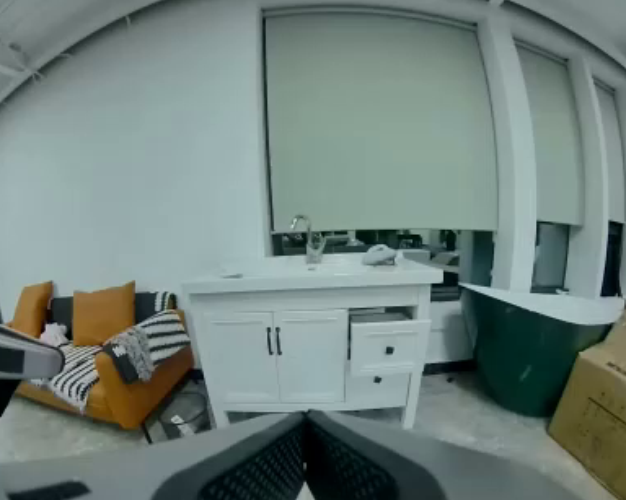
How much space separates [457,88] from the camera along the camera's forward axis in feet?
5.023

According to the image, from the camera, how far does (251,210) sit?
1406 millimetres

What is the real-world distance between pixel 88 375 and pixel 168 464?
4.993ft

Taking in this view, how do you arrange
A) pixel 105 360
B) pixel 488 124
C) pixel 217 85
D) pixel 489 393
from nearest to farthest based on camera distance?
pixel 105 360
pixel 489 393
pixel 217 85
pixel 488 124

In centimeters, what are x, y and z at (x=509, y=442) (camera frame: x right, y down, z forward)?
(97.3, 87.7, 77.9)

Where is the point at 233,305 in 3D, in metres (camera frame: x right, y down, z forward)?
(-0.322, 0.220, 0.951)

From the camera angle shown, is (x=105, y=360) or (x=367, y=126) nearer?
(x=105, y=360)

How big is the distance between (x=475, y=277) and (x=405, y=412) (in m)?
1.427

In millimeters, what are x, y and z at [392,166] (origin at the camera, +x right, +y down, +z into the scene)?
(513, -552, 1578)

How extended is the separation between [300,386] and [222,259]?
862 millimetres

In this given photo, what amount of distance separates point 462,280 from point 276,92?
2.110 metres

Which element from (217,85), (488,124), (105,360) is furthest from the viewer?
(488,124)

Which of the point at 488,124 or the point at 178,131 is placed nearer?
the point at 178,131

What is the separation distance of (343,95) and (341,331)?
1493 millimetres

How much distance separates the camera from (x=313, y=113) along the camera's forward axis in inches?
61.68

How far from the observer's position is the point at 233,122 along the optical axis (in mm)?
1381

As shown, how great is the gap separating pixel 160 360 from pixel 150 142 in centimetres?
133.8

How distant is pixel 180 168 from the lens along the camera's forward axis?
1.397m

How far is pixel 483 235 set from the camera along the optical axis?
186.8 cm

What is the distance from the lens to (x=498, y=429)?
34.50 inches

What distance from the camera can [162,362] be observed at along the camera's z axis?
1.065m

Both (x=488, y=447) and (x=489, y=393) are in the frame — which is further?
(x=489, y=393)

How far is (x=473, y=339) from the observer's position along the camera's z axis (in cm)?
120.0
